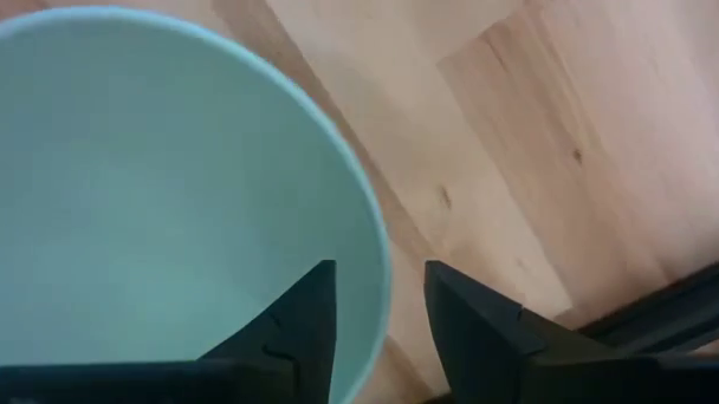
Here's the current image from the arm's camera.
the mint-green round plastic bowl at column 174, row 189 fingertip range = 10 cm
